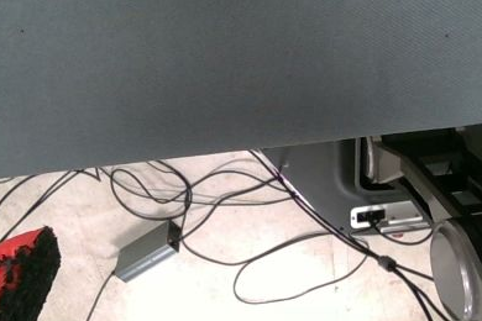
Q1. Does the width of the small grey box near (x=158, y=243) exceed 0.067m?
A1. Yes.

Q2. Can you tell how far the small grey box near (x=158, y=243) is from the camera?
A2. 1.35m.

Q3. From end to end, how long is the small grey box near (x=158, y=243)?
A3. 0.22m.

